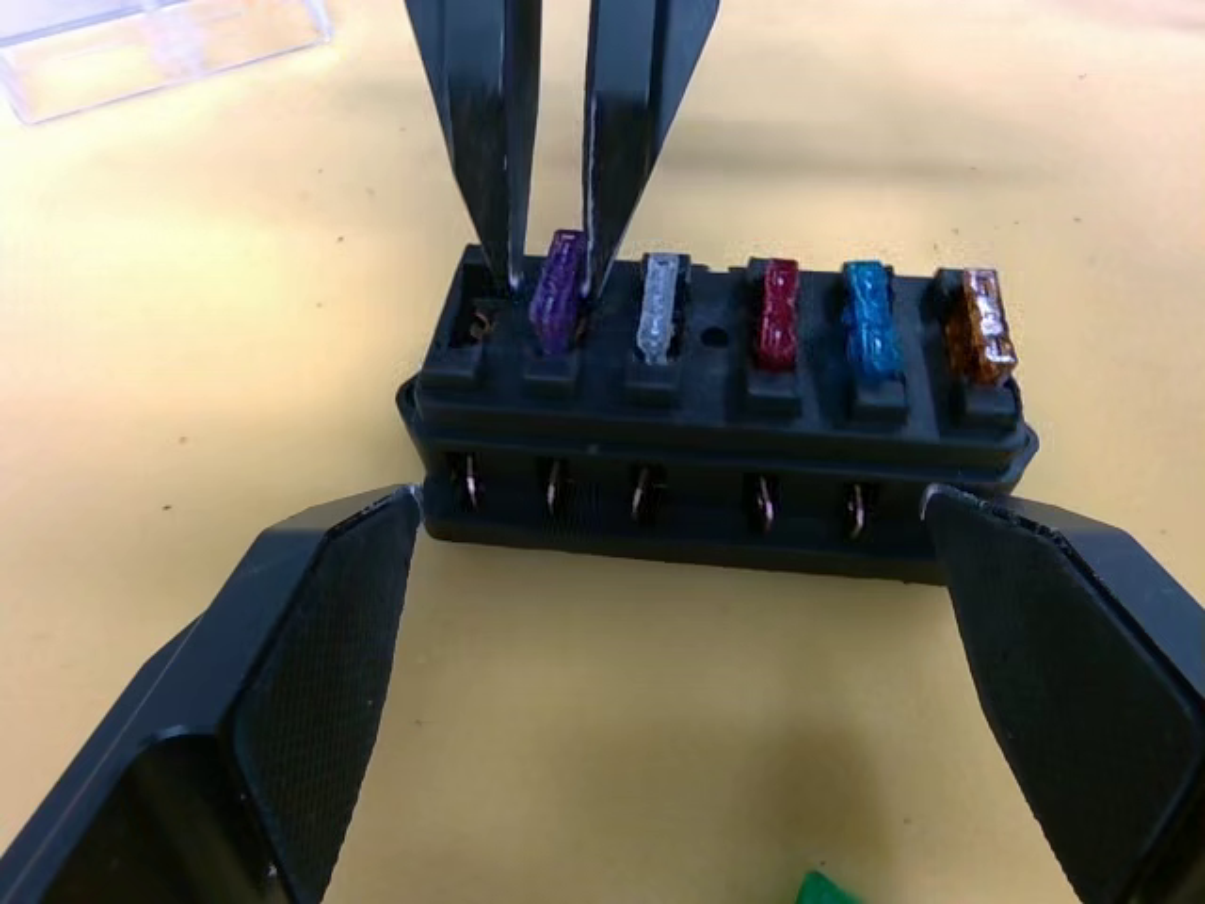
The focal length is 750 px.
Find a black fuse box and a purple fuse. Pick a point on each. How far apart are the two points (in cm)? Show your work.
Black fuse box: pixel (708, 460), depth ≈ 11.1 cm
Purple fuse: pixel (554, 302), depth ≈ 11.2 cm
Difference across the image ≈ 3.3 cm
Depth difference = 11.2 - 11.1 = 0.1 cm
Straight-line distance = √(difference across the image² + depth difference²) = √(3.3² + 0.1²) = 3.3 cm
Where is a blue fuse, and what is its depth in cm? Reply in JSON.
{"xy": [872, 349], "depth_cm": 10.7}
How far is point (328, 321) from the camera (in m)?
0.16
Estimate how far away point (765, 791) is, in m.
0.10
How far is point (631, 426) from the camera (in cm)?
11.0
